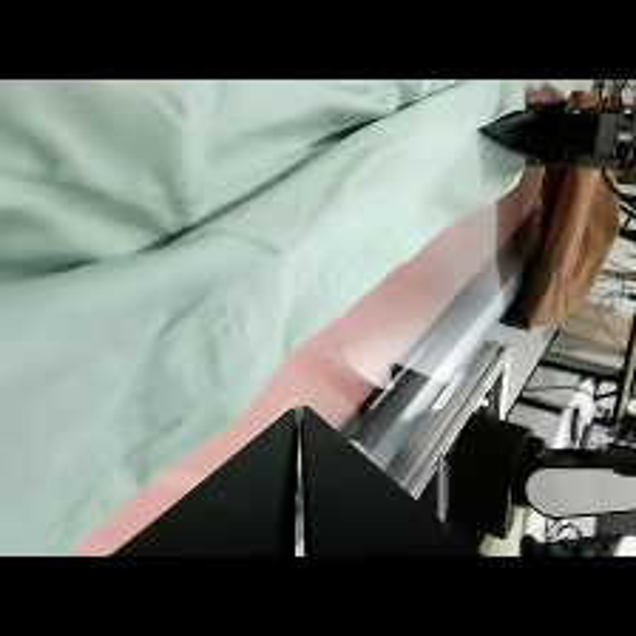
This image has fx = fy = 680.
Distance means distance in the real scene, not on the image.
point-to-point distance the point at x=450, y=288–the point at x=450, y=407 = 15.3 centimetres
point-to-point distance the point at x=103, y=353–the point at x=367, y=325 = 31.8 centimetres
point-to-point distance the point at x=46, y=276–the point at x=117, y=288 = 3.3 centimetres
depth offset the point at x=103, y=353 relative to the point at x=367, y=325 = -28.0 centimetres
